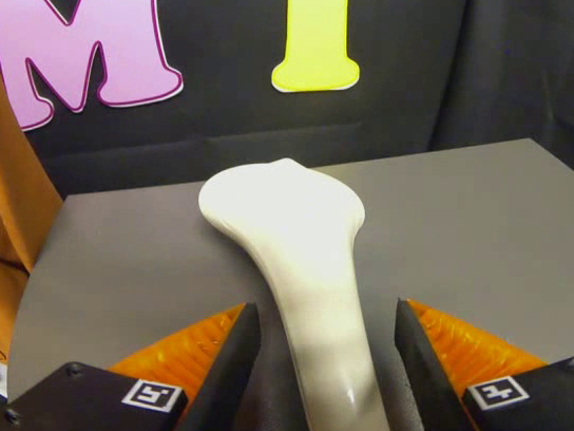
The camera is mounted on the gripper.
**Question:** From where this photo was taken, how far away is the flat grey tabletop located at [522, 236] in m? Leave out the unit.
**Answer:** 0.219

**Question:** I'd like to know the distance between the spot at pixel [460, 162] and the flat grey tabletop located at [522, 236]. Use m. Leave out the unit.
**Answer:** 0.106

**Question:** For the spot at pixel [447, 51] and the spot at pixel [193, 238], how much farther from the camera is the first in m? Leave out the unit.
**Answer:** 0.376

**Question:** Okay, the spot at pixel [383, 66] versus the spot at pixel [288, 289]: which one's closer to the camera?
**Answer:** spot at pixel [288, 289]

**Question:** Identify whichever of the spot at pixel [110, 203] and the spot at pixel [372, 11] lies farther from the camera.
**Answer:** spot at pixel [372, 11]

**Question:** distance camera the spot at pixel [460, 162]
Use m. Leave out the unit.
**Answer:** 0.289

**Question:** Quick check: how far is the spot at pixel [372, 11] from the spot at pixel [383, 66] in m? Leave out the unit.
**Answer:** 0.136

